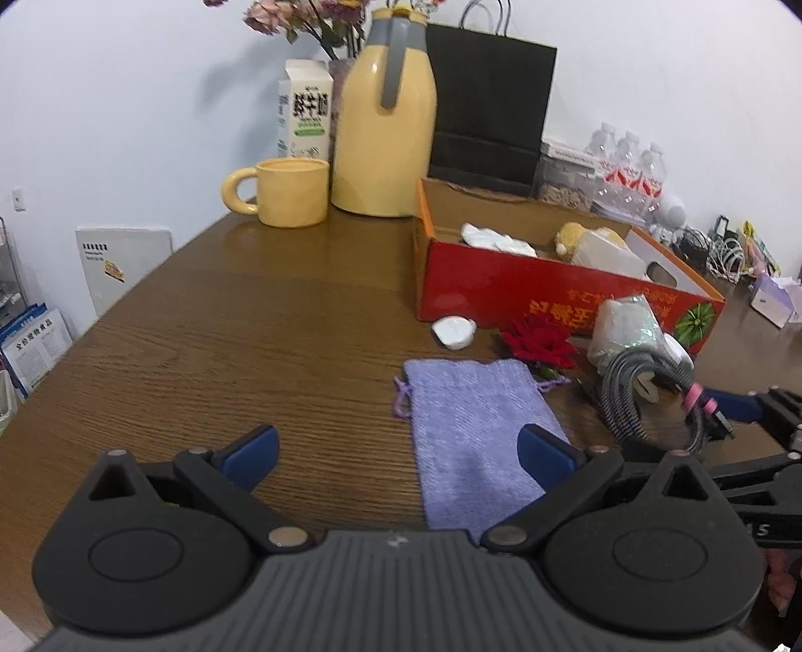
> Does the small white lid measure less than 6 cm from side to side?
yes
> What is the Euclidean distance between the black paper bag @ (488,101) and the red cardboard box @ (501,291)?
Measured in 3D, the distance from the black paper bag @ (488,101) to the red cardboard box is 43.4 cm.
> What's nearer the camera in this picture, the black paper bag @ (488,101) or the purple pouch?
Between the black paper bag @ (488,101) and the purple pouch, the one closer to the camera is the purple pouch.
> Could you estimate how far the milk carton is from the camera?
The camera sees the milk carton at a depth of 49.5 cm.
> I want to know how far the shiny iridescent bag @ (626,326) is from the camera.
The shiny iridescent bag @ (626,326) lies at roughly 23.8 cm from the camera.
